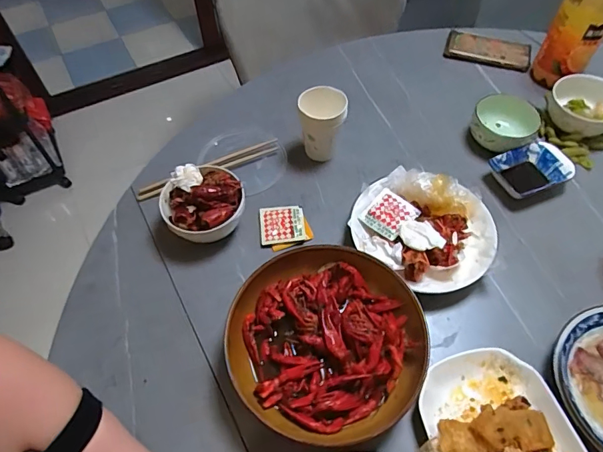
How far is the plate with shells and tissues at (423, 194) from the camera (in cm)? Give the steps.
Opposite edges: (366, 186), (485, 274)
True span: about 20.9 cm
Span in pixels = sqrt((485 - 366)^2 + (274 - 186)^2) = 148 px
Focal length: about 440 px
Depth = focal length * true span / span in pixels = 440 * 20.9 / 148 = 62.1 cm
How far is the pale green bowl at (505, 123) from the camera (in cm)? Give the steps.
Opposite edges: (469, 123), (540, 123)
True span: about 11.9 cm
Span in pixels = 540 - 469 = 71 px
Depth = focal length * true span / span in pixels = 440 * 11.9 / 71 = 73.7 cm
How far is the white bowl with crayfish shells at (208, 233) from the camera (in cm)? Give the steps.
Opposite edges: (158, 204), (245, 204)
True span: about 12.4 cm
Span in pixels = 245 - 158 = 87 px
Depth = focal length * true span / span in pixels = 440 * 12.4 / 87 = 62.7 cm
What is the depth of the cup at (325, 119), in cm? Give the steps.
Opposite edges: (322, 85), (322, 162)
True span: about 12.3 cm
Span in pixels = 162 - 85 = 77 px
Depth = focal length * true span / span in pixels = 440 * 12.3 / 77 = 70.3 cm
